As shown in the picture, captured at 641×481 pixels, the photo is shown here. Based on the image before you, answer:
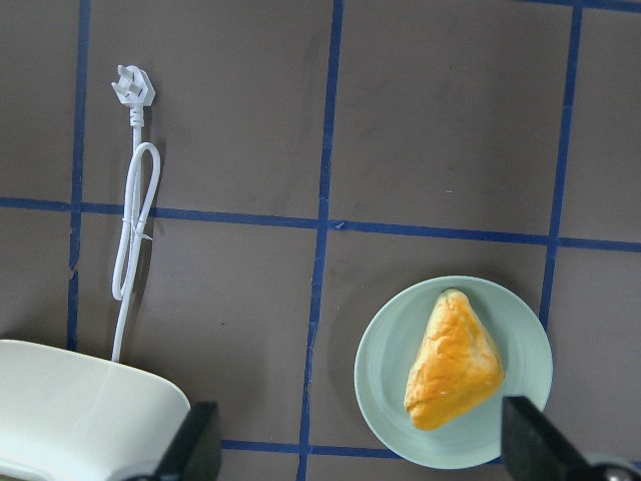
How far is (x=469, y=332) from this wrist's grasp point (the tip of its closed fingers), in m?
0.307

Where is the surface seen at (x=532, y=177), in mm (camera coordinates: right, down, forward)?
(208, -60, 469)

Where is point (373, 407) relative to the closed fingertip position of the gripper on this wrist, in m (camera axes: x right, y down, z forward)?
(0.036, 0.113, 0.311)

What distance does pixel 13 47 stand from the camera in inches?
17.51

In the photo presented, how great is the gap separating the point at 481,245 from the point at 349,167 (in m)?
0.157

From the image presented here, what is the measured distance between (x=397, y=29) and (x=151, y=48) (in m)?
0.239

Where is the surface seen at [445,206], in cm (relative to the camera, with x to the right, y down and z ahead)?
(12.0, -3.1, 46.9)

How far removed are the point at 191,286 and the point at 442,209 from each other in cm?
26.5

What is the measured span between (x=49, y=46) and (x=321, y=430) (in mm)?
470

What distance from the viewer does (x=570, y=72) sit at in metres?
0.460

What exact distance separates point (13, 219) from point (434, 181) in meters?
0.424

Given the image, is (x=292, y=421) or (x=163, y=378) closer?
(x=163, y=378)

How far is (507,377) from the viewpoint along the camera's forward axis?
0.479 metres

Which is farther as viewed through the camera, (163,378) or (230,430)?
(230,430)

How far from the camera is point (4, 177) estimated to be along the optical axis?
0.457 meters

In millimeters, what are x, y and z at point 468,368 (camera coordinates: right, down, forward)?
(133, 123, 434)

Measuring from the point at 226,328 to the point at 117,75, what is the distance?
27.1 cm

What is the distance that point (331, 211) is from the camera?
46.7 centimetres

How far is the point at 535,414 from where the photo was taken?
0.131 m

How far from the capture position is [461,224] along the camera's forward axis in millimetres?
471

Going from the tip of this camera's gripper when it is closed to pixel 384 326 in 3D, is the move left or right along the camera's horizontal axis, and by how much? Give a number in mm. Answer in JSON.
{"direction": "right", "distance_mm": 47}

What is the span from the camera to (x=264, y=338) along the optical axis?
0.477 metres

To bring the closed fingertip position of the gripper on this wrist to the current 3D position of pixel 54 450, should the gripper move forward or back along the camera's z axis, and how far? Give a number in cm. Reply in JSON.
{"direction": "forward", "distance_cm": 18.3}

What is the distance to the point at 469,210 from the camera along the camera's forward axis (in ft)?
1.542
